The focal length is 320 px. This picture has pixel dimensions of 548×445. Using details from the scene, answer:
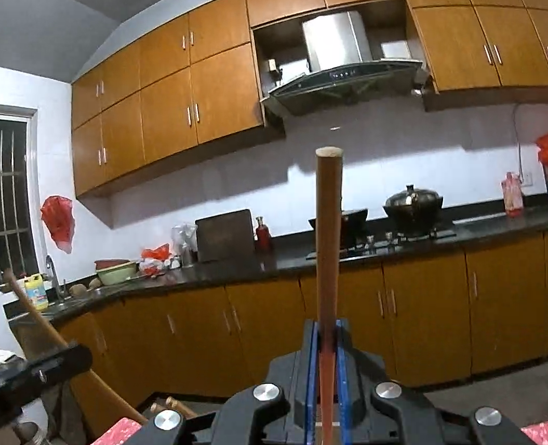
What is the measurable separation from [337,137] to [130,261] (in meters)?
1.776

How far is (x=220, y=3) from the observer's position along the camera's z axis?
169.9cm

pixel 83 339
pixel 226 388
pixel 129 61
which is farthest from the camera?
pixel 129 61

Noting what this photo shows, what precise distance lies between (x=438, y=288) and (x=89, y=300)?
186.6cm

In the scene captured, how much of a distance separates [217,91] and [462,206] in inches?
62.76

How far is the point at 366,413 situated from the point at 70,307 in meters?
1.950

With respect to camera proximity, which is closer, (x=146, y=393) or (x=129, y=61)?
(x=146, y=393)

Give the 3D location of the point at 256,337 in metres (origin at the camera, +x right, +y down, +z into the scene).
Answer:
(-0.100, 0.569, 1.534)

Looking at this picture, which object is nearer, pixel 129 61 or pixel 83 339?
pixel 83 339

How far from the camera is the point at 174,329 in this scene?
169.0 centimetres

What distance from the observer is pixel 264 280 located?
1494mm

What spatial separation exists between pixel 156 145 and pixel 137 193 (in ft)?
2.278

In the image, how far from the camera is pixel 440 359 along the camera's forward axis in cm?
126.6

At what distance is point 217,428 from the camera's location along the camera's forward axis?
0.204ft

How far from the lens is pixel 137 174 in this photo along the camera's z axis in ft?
6.837

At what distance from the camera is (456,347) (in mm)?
1238

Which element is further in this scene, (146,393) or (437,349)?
(146,393)

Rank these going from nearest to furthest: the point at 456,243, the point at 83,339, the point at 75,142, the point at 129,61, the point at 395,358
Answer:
the point at 456,243 → the point at 395,358 → the point at 83,339 → the point at 129,61 → the point at 75,142

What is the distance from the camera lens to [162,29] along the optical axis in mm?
1843

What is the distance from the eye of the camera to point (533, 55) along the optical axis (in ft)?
3.799

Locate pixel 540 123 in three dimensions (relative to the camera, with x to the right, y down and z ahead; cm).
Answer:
(168.0, -70.0, 147.0)

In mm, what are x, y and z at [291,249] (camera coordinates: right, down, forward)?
(103, 158, 1887)

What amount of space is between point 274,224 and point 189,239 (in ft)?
1.970
